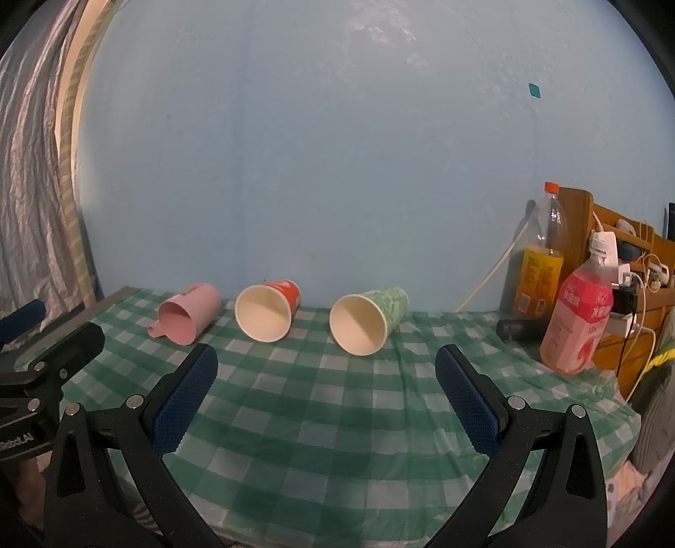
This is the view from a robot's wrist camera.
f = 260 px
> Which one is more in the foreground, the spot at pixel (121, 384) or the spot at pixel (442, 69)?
The spot at pixel (121, 384).
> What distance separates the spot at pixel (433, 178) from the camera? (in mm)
386 mm.
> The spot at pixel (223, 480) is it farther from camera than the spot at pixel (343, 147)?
No.
